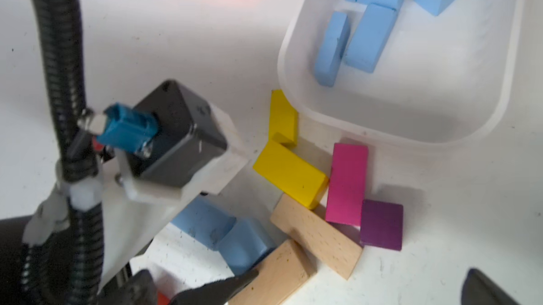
fingertips past the blue block at column 367, row 44 after moving the gripper 6.1 inches forward? Yes or no?
no
Picture the camera frozen in place: which way must the blue block at column 367, row 44 move to reach the horizontal centre of the image?
left
Would the gripper fingertips be able to reach the brown block at column 321, row 239 by moving at most 10 inches in a straight line? Yes or no?
yes
Looking from the brown block at column 321, row 239 in the image, is the blue block at column 367, row 44 up or down?
up
